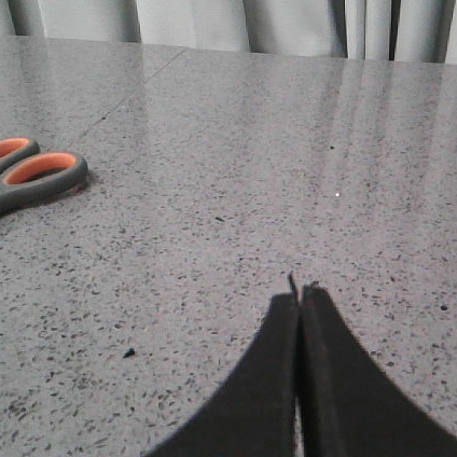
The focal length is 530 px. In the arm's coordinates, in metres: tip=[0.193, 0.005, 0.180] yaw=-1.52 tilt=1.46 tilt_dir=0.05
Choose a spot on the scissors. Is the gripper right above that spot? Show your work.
Scissors: pixel (2, 177)
Spot straight below the gripper: below the picture
Gap right in the picture ≈ -0.166 m
Gap up in the picture ≈ 0.181 m
Picture right, in the arm's axes = (cos(yaw), sin(yaw)) = (cos(-1.52), sin(-1.52)) = (0.051, -0.999)
Picture up, in the arm's axes = (-sin(yaw), cos(yaw)) = (0.999, 0.051)
Move = gap right × picture right + gap up × picture up = -0.166 × (0.051, -0.999) + 0.181 × (0.999, 0.051) = (0.172, 0.175) m
New position = tip + move = (0.193, 0.005) + (0.172, 0.175) = (0.365, 0.180) m
Distance to move = √(0.172² + 0.175²) = 0.245 m
Lined up (within 0.02 m)? 0.245 ≥ 0.02, so no
